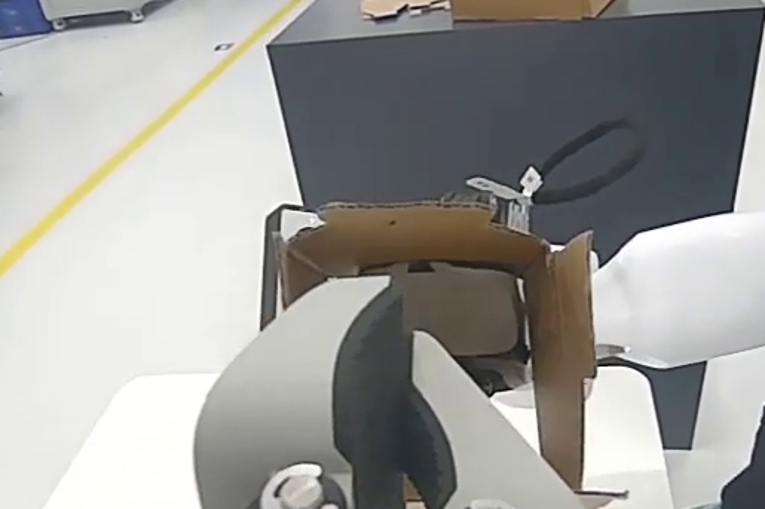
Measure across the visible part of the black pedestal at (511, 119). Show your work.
Real size ≈ 70.8 cm
Edge pixels: (288, 139), (750, 98)
Size in pixels = √((750 - 288)² + (139 - 98)²) = 464 px
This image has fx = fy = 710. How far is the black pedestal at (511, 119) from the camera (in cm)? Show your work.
Distance from the camera = focal length · real size / size in pixels = 710 · 70.8 / 464 = 108.3 cm
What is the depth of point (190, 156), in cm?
305.7
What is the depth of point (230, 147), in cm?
308.0
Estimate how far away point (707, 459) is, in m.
1.486
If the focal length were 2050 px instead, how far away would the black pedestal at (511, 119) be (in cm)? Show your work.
Distance from the camera = focal length · real size / size in pixels = 2050 · 70.8 / 464 = 312.8 cm
